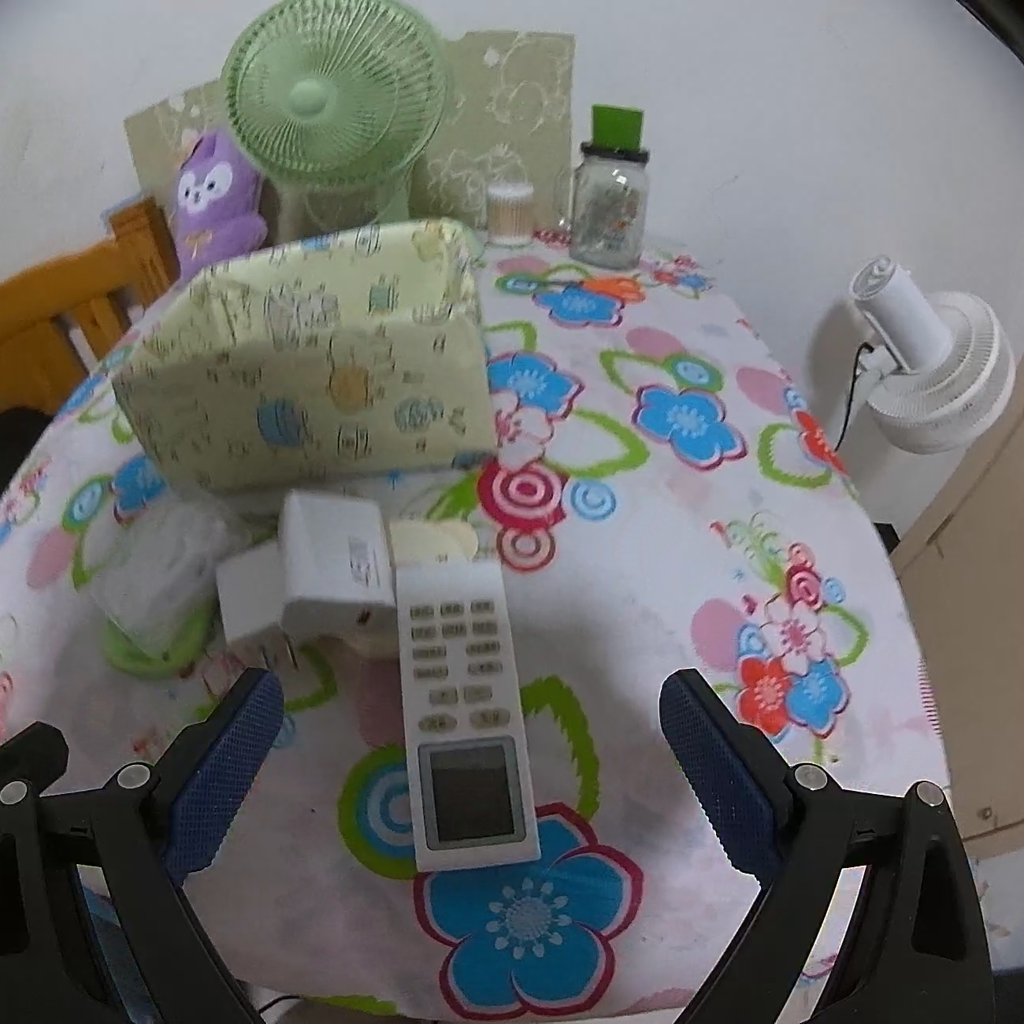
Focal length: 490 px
Verify: width of the white remote > 4 inches? (yes/no)
no
In this picture, how far from the camera is the yellow patterned box in inches? Roughly is fine. Number only.
8
Checking: how far is the yellow patterned box at (335, 354) from the white remote at (471, 794) in inches? Roughly is fine. Number only.
7
